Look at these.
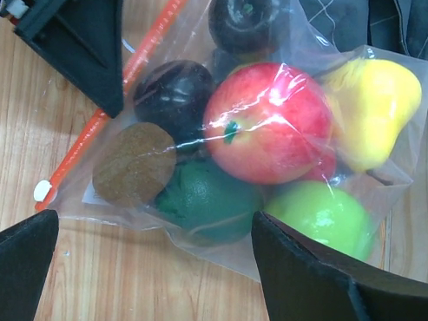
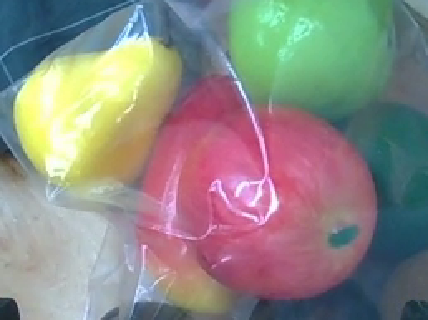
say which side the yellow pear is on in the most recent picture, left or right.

Left

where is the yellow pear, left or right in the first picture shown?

Right

